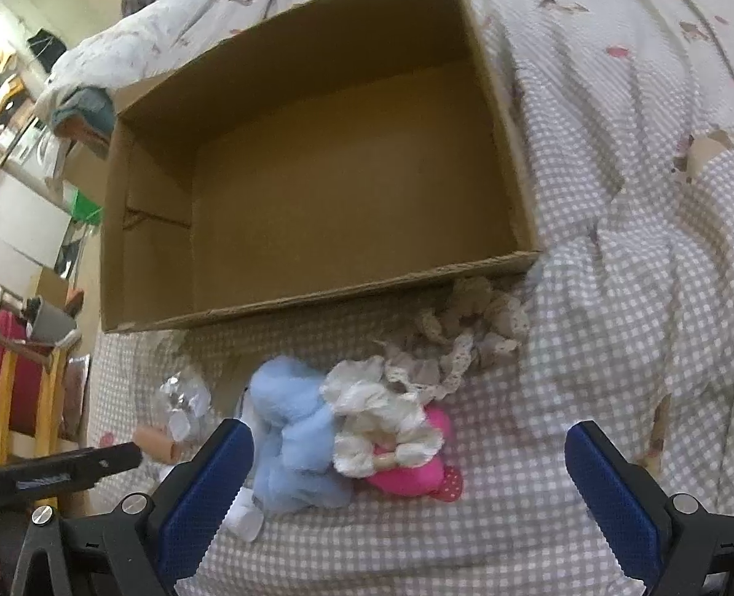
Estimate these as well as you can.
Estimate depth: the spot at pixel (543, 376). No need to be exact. That's 0.17 meters.
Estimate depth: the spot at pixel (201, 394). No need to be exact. That's 0.26 meters.
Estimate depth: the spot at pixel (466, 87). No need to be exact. That's 0.25 meters.
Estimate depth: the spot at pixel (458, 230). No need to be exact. That's 0.24 meters.
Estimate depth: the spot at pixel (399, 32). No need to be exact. That's 0.22 meters.
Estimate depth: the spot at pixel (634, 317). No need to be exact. That's 0.16 meters.
